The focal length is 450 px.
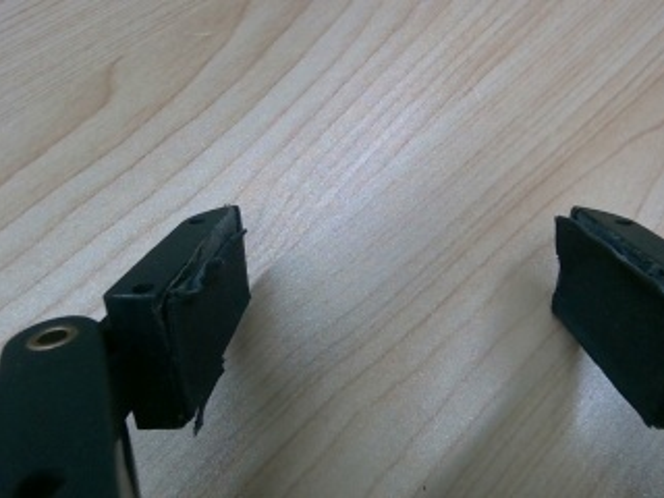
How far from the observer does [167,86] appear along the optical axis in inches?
5.40

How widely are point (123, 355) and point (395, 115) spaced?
0.303ft

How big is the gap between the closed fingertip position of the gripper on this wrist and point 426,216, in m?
0.011

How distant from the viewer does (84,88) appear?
0.139 metres

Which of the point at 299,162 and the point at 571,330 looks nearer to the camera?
the point at 571,330

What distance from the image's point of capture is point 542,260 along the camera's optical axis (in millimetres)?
104

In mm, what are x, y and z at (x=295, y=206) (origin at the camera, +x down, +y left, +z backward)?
(-11, 9, -116)

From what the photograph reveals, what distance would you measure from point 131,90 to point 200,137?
0.029 metres

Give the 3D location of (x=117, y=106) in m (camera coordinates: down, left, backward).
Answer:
(-0.041, 0.061, -0.135)

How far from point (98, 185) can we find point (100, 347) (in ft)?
0.239

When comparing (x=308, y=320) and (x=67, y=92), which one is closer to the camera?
(x=308, y=320)

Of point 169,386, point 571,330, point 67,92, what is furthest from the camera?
point 67,92

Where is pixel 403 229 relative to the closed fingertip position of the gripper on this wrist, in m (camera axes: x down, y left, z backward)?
(-0.007, 0.002, 0.000)

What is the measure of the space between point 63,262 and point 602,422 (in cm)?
12.7

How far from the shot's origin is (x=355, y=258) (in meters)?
0.108

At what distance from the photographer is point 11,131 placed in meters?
0.133

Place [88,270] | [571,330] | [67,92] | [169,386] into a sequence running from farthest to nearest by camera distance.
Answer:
[67,92], [88,270], [571,330], [169,386]

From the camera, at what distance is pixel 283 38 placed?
14.2 cm

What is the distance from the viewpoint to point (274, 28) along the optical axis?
0.145 m

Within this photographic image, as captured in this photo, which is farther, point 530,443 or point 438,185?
point 438,185

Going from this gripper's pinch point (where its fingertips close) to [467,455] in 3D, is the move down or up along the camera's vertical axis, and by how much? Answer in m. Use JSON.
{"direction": "down", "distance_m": 0.039}

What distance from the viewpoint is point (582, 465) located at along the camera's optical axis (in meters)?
0.085

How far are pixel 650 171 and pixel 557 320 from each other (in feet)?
0.170

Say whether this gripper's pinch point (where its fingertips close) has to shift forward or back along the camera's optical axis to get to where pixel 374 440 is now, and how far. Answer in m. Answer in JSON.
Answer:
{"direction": "back", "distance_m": 0.020}

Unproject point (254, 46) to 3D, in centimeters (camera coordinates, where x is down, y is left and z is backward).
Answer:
(-6.3, 2.4, -14.2)

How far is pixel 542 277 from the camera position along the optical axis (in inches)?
4.02

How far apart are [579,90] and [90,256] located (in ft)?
0.459
